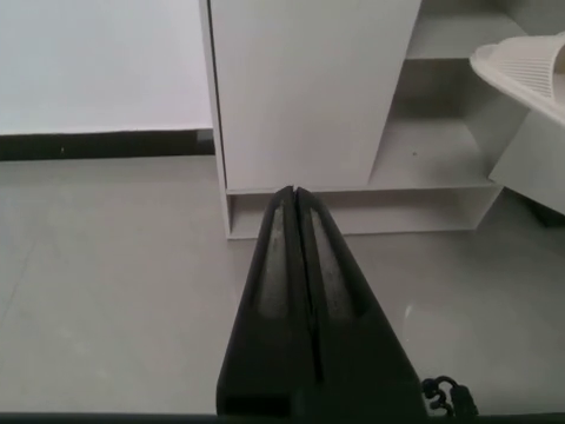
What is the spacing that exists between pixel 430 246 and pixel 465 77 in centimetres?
33.1

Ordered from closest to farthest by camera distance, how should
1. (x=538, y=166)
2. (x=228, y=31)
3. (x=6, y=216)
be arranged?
(x=228, y=31)
(x=538, y=166)
(x=6, y=216)

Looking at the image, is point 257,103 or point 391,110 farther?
point 391,110

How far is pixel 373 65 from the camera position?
0.487 meters

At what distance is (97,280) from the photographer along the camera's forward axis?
25.85 inches

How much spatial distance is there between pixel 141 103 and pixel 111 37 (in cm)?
13.5

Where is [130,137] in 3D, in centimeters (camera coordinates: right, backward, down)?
(-33.1, -81.2, -16.1)

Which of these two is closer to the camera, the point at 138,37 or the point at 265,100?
the point at 265,100

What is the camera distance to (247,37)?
0.441 m

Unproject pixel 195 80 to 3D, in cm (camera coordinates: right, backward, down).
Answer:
(-17.1, -74.6, -25.7)

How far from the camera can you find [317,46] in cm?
46.1

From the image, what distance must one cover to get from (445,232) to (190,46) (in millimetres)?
607

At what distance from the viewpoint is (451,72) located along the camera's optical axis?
2.590 feet

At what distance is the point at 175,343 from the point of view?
1.961 ft

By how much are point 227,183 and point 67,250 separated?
0.344 meters

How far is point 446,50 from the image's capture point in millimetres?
522

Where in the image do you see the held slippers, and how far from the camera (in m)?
(547,65), 0.309 m

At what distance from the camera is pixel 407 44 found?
47.4cm
